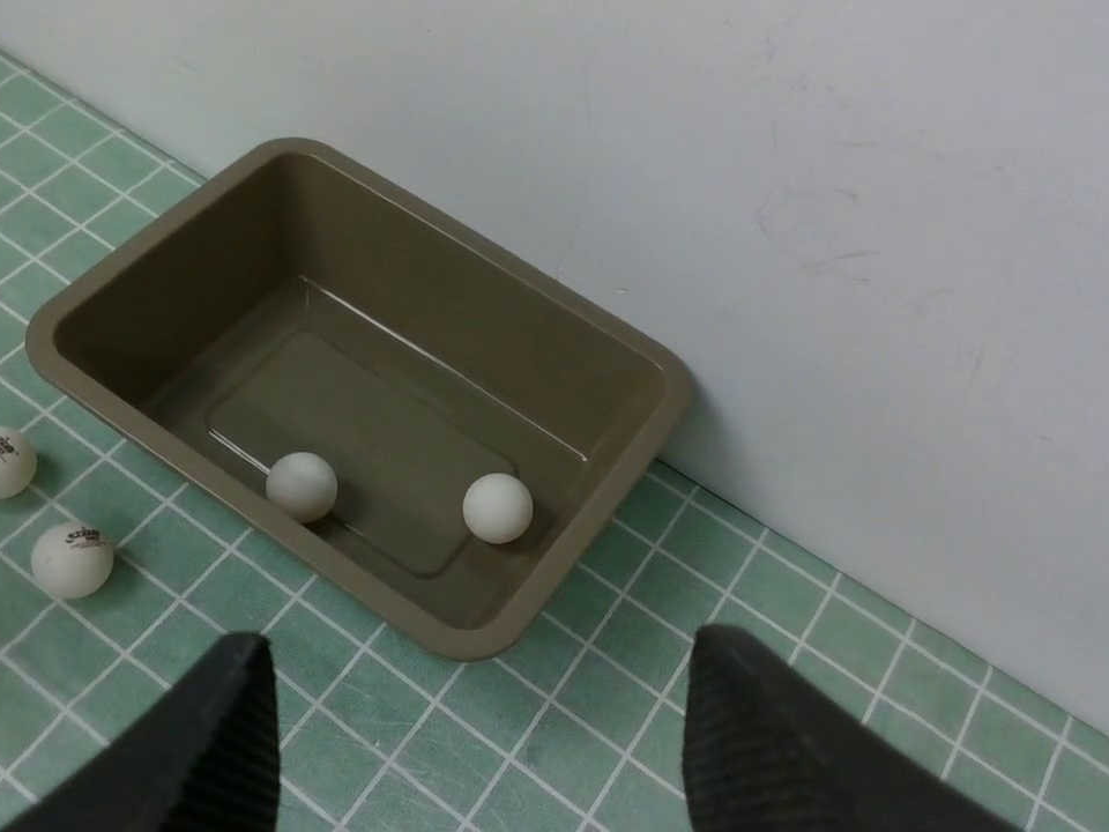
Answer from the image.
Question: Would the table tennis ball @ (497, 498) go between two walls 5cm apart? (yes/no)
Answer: yes

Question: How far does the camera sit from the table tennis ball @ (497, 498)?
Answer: 58.4cm

